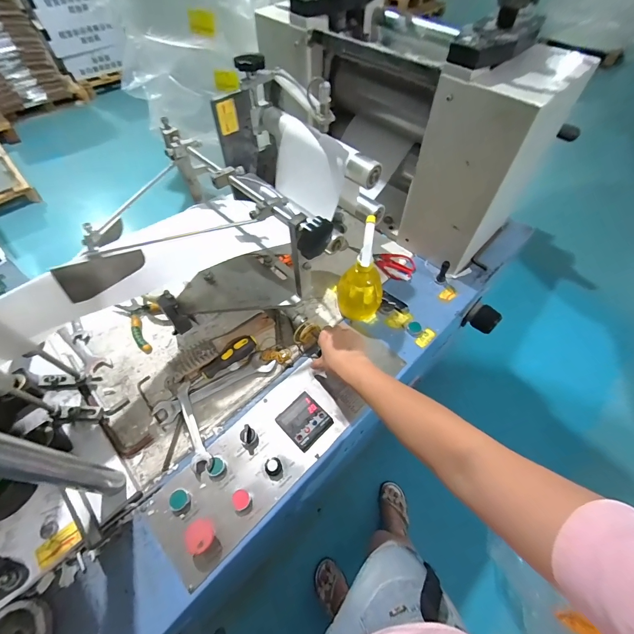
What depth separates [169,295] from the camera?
0.581 metres

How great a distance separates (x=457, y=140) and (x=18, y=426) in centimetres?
88.2

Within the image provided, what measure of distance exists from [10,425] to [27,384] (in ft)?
0.220

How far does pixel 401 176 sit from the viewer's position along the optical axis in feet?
2.485

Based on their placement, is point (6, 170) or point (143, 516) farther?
point (6, 170)

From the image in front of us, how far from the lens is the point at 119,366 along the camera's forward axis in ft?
1.994

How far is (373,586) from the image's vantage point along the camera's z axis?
55.0 centimetres

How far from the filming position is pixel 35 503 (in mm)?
456

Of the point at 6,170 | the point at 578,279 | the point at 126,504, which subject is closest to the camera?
the point at 126,504

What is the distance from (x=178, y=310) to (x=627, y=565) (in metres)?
0.621

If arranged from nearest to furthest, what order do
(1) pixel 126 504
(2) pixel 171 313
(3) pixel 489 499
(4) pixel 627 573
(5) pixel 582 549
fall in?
(4) pixel 627 573, (5) pixel 582 549, (3) pixel 489 499, (1) pixel 126 504, (2) pixel 171 313

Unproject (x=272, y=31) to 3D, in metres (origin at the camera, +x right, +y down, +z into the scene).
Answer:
(-0.093, -0.604, 0.677)

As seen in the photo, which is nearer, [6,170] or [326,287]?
[326,287]

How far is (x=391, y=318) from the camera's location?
2.243 feet

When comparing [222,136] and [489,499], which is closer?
[489,499]

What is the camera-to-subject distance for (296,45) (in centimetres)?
65.2

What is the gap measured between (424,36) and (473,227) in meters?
0.401

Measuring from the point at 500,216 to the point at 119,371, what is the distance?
937mm

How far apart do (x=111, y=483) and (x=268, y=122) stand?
2.395 ft

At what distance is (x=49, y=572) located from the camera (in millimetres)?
438

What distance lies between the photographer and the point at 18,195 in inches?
79.24

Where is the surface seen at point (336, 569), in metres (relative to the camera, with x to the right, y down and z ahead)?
(0.063, 0.809, 1.023)

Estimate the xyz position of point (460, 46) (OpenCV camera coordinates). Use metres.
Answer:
(0.214, -0.402, 0.475)
